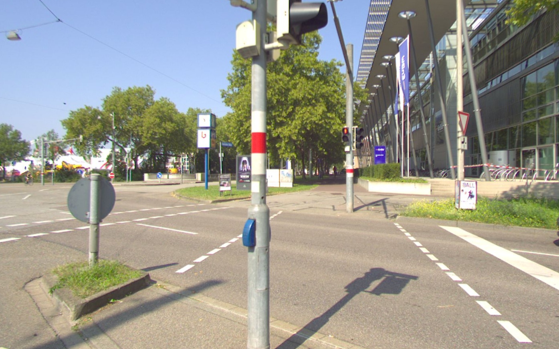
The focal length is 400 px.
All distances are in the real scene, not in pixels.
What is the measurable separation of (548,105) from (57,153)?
68670 mm

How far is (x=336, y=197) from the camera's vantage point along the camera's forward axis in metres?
22.2

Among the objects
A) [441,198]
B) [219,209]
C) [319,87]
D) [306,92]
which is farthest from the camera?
[319,87]

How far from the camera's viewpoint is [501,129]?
3603 centimetres

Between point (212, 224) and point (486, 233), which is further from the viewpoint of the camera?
point (212, 224)

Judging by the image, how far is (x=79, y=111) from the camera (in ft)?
227

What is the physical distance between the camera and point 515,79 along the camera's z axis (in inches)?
1291

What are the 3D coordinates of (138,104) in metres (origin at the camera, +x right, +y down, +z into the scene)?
(-25.52, -12.47, 74.88)

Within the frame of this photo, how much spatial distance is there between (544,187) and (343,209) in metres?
11.9

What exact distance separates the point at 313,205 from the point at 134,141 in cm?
6590

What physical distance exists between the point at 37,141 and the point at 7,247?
66.4 m

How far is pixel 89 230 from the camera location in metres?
10.8

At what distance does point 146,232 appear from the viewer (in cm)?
1048

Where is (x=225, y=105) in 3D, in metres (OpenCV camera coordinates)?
(-5.56, -7.03, 42.16)

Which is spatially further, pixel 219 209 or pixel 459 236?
pixel 219 209

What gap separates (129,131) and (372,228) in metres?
78.3

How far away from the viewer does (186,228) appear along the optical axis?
11.4m

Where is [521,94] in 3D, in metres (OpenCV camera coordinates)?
(20.31, -6.51, 31.94)

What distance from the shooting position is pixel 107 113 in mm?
72814

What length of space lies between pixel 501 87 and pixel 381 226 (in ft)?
102

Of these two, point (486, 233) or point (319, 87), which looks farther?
point (319, 87)

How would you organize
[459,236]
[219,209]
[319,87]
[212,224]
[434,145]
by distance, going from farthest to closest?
[434,145] > [319,87] > [219,209] > [212,224] > [459,236]

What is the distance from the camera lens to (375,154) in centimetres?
3623
